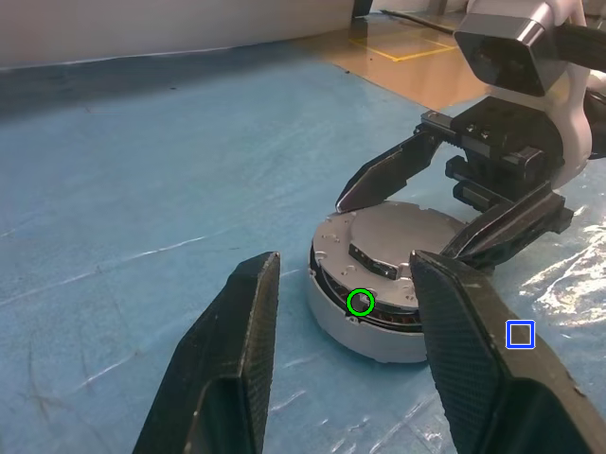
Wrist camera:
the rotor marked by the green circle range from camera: 17.2 cm
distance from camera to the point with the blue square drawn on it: 6.6 cm
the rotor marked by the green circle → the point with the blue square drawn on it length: 10.7 cm
